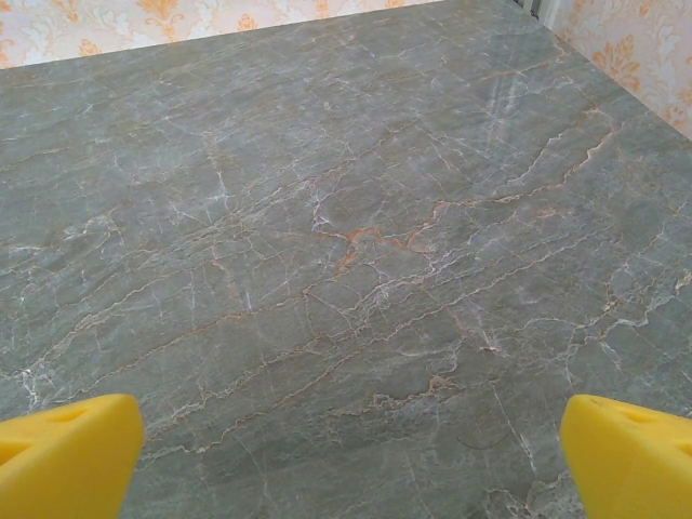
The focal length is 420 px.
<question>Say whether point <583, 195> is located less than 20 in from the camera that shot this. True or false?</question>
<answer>true</answer>
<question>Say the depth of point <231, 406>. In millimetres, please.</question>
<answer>The estimated depth of point <231, 406> from the camera is 161 mm.</answer>
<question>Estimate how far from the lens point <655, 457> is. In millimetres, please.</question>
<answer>Point <655, 457> sits 67 mm from the camera.</answer>
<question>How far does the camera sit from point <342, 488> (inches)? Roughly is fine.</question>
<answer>From where the picture was taken, point <342, 488> is about 6 in away.</answer>
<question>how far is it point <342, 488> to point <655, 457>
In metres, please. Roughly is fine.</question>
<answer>The actual distance between point <342, 488> and point <655, 457> is close to 0.10 m.</answer>
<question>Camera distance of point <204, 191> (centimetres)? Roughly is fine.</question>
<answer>The estimated depth of point <204, 191> from the camera is 24 cm.</answer>
